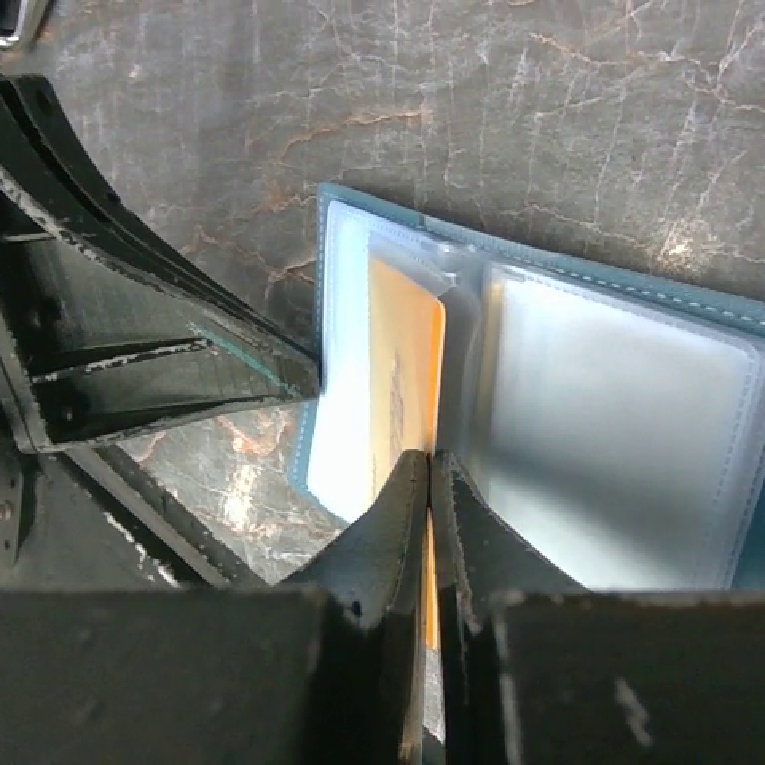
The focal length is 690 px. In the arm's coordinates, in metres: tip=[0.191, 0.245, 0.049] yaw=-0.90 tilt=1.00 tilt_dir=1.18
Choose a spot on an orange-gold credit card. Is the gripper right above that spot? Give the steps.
Orange-gold credit card: pixel (404, 359)
Going straight down, the gripper lands at: (500, 448)
Offset right in the picture ≈ -0.019 m
Offset up in the picture ≈ 0.023 m
Picture right, in the arm's axes = (cos(yaw), sin(yaw)) = (cos(-0.90), sin(-0.90)) = (0.622, -0.783)
Picture up, in the arm's axes = (-sin(yaw), cos(yaw)) = (0.783, 0.622)
Move = offset right × picture right + offset up × picture up = -0.019 × (0.622, -0.783) + 0.023 × (0.783, 0.622) = (0.006, 0.029) m
Target = tip + move = (0.191, 0.245) + (0.006, 0.029) = (0.197, 0.274) m
Distance to move = √(0.006² + 0.029²) = 0.030 m
Lined up (within 0.02 m)? 0.030 ≥ 0.02, so no
